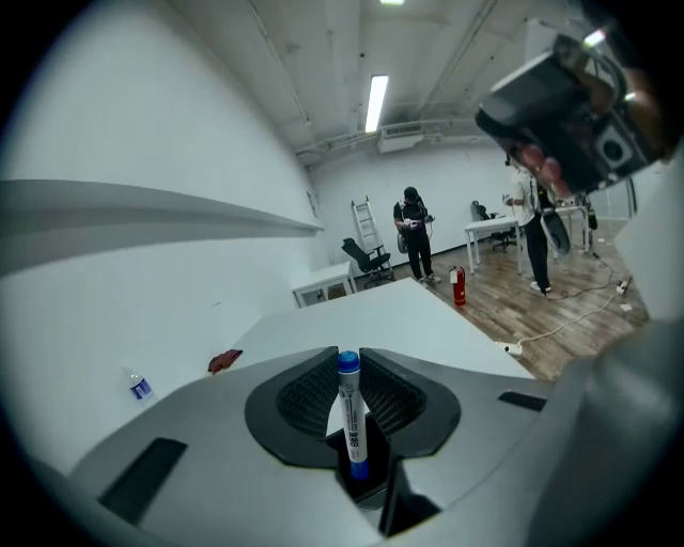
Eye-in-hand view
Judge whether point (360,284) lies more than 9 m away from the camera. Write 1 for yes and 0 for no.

0

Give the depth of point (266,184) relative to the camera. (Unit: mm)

The depth is 1193 mm.

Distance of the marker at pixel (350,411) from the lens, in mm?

101 mm, roughly.

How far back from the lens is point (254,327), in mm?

Estimated at 856 mm.

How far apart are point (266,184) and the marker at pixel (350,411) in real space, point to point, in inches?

About 60.5 in.

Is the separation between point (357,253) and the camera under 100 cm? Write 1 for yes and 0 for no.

0

